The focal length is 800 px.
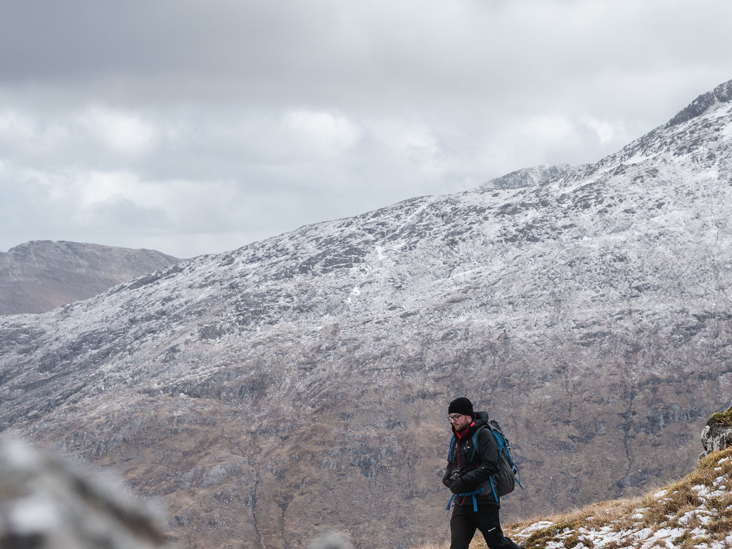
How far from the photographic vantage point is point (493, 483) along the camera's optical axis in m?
16.2

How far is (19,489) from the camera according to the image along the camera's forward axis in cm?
327

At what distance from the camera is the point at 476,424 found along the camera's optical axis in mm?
16035

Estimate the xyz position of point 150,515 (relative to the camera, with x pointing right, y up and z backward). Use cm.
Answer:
(-101, -118, -386)

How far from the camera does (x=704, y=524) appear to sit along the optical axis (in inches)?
727

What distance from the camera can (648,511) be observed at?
66.5 feet

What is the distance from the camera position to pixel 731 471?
22.4 meters

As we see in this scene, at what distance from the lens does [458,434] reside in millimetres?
16419

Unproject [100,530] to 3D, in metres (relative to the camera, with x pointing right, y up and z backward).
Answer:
(-1.04, -1.04, -3.23)

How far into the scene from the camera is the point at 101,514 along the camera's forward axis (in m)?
3.40

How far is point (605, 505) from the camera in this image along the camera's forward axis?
22702 mm
